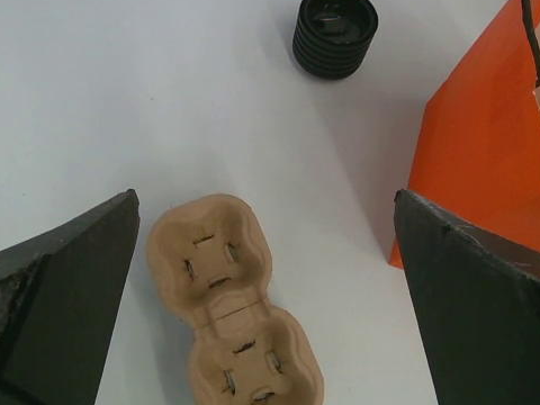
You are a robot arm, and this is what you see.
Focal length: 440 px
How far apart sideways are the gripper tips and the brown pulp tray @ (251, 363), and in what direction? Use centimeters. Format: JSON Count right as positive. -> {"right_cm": -1.4}
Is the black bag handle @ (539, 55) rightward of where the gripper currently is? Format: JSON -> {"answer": true}
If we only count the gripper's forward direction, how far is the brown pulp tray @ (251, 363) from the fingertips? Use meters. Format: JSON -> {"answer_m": 0.021}
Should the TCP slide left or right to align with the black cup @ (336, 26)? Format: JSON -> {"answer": "right"}
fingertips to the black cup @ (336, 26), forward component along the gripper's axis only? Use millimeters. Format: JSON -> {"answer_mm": 353}
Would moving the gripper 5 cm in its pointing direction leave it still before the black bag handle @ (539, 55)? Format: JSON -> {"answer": true}
